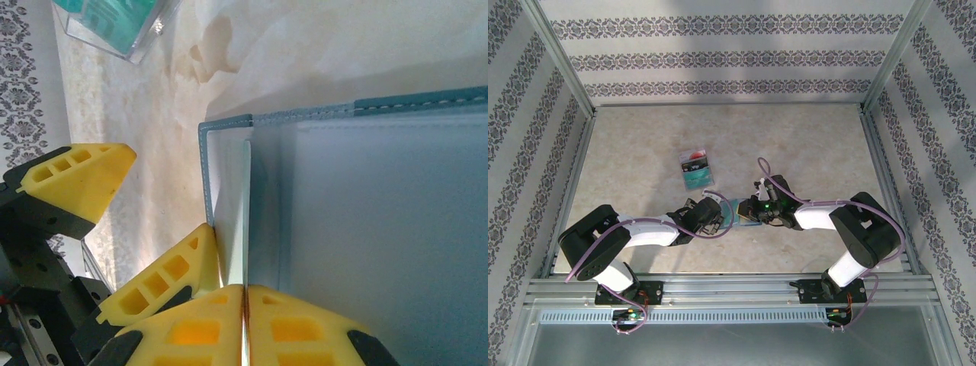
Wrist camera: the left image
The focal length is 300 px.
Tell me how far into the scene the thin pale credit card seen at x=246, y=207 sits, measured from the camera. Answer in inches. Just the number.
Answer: 4.7
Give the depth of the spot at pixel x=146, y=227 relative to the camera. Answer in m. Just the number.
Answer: 0.270
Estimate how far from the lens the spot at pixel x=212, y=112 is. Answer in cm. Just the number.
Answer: 15.3
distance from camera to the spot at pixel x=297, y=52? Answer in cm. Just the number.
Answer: 10.4
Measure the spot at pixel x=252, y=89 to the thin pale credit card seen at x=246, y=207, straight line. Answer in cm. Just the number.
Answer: 4.9
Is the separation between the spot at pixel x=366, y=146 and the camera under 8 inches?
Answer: yes
